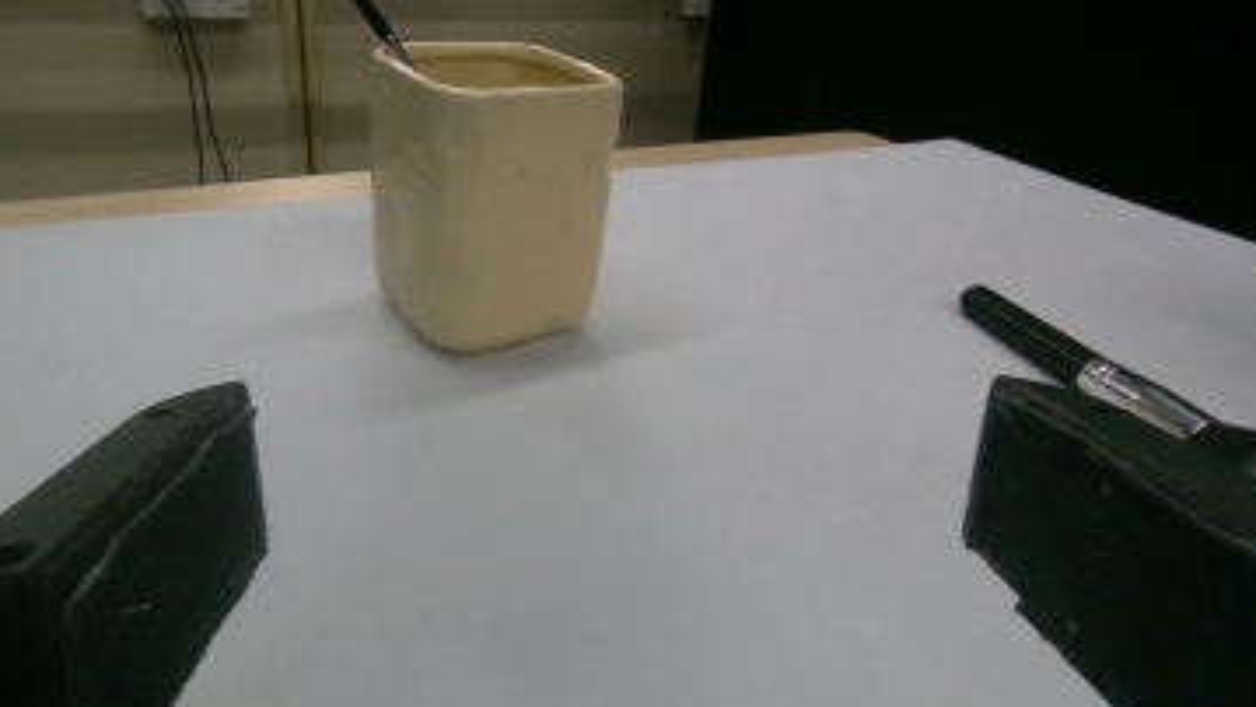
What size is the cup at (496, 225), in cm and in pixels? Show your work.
True size ≈ 13.4 cm
Opposite edges: (496, 43), (496, 348)
Size in the image = 348 - 43 = 305 px
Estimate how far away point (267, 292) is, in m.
0.348
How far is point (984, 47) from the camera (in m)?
1.169
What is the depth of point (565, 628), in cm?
20.7
